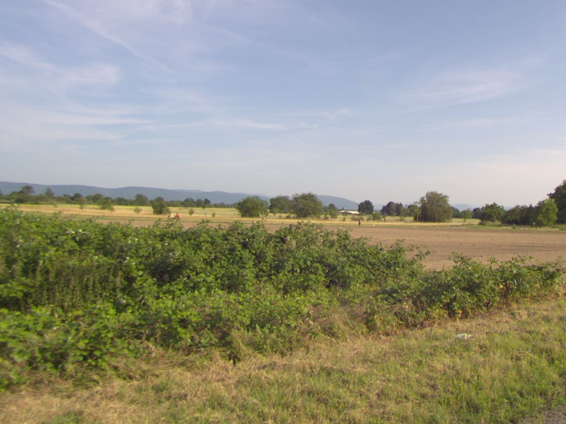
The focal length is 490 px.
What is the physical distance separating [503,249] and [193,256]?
2469 centimetres

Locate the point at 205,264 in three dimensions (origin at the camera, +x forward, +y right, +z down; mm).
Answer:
(12971, -1919, 1276)

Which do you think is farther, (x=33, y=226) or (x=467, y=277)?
(x=33, y=226)

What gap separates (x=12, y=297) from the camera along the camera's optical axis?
40.2ft

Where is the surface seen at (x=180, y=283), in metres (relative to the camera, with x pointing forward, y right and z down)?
(11.38, -2.24, 1.54)

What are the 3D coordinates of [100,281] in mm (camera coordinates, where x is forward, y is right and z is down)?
(11593, -3984, 1491)

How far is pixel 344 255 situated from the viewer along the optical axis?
528 inches

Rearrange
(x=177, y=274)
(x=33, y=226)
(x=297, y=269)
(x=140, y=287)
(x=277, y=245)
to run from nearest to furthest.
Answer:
(x=140, y=287) < (x=177, y=274) < (x=297, y=269) < (x=277, y=245) < (x=33, y=226)

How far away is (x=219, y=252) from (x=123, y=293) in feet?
8.03

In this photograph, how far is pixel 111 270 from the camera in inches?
455

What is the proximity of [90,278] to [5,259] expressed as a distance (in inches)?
157

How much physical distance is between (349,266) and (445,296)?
414cm

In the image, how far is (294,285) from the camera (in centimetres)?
1187

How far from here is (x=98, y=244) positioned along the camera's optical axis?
581 inches

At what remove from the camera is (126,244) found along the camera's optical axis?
1302cm

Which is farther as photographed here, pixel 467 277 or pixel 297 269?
pixel 297 269

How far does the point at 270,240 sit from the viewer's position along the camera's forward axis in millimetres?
13903

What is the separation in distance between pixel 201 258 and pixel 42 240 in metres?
5.77

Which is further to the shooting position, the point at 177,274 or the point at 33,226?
the point at 33,226

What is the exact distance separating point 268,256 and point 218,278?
52.6 inches

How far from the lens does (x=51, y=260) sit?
40.9 ft

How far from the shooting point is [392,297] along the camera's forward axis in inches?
366

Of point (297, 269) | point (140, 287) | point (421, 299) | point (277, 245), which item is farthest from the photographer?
point (277, 245)
